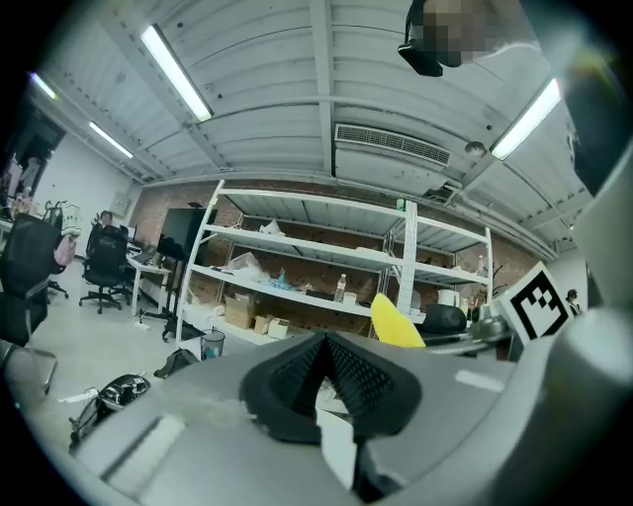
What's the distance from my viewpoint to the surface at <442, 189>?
1.61 metres.
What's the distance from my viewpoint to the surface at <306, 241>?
1.12 metres.
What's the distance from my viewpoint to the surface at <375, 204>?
1.79 metres.
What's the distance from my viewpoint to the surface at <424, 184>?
1.43 metres.
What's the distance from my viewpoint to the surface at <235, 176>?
1.98 metres.
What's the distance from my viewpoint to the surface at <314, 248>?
1.11 metres.
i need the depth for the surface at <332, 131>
1.31 metres.
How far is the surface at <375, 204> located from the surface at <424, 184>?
0.65 metres.
